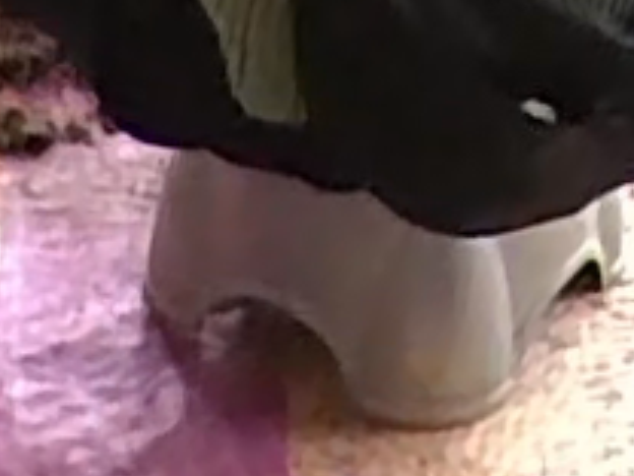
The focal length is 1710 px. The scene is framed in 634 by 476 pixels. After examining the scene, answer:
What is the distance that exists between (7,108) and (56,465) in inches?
12.55

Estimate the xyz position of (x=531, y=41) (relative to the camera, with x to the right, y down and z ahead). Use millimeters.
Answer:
(88, -81, 723)

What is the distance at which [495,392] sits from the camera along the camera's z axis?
96.1 centimetres

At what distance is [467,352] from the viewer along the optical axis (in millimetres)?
941

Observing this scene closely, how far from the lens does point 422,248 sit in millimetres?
886

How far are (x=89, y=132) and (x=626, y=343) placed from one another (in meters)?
0.373

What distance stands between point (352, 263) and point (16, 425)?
20.7 centimetres

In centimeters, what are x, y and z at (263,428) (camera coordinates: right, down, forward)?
(-2.9, 10.2, 92.8)

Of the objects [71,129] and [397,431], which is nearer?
[397,431]

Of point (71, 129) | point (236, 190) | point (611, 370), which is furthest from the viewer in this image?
point (71, 129)

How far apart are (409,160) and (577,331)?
0.288 m

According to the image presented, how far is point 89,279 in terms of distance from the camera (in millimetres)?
1029

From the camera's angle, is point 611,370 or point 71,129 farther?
point 71,129

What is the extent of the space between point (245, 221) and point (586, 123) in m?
0.208

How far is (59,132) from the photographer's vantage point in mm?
1138

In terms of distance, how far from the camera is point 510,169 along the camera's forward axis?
77.5cm

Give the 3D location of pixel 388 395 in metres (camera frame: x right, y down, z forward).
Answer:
(0.038, 0.085, 0.947)

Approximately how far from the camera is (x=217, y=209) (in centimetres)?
90.6

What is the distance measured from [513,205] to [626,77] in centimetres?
8.0

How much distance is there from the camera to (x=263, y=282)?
3.063ft

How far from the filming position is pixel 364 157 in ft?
2.512

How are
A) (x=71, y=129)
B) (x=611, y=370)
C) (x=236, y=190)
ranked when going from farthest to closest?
(x=71, y=129) → (x=611, y=370) → (x=236, y=190)

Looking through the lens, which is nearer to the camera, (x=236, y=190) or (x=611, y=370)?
(x=236, y=190)
